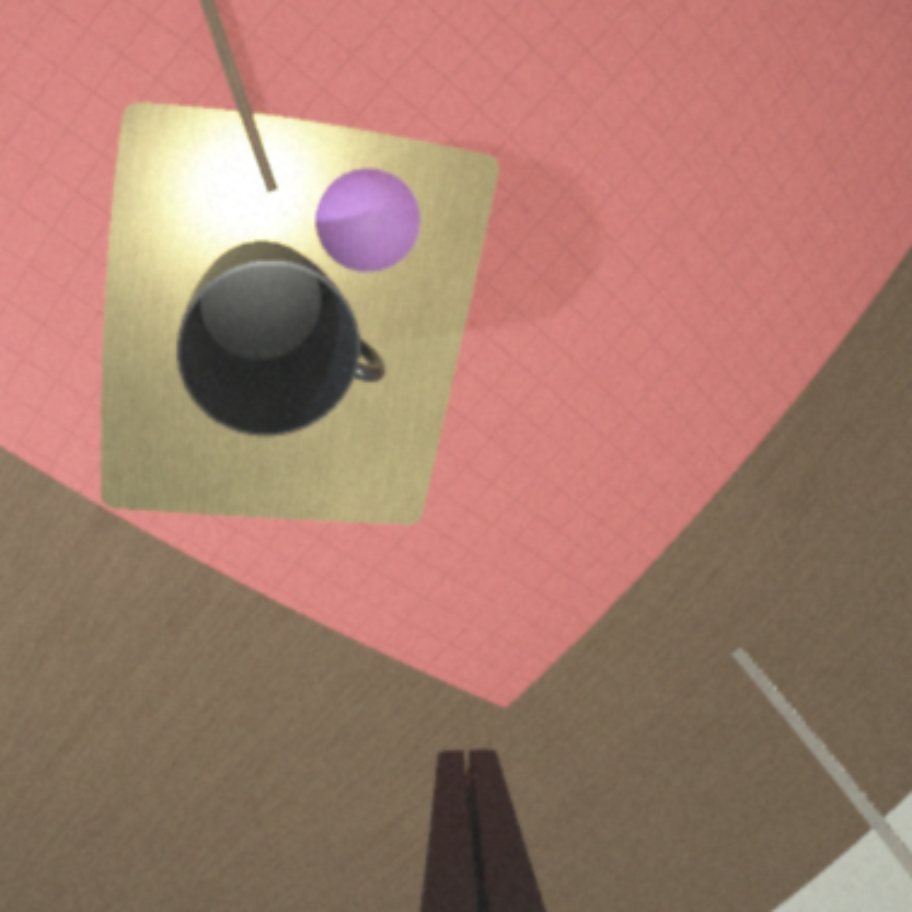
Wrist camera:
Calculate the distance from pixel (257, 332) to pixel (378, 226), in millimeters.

123 millimetres

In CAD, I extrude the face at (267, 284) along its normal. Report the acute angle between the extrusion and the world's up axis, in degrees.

0°

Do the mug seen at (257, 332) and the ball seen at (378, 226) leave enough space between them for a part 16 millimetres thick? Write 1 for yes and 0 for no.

0

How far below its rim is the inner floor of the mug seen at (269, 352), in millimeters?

107 millimetres

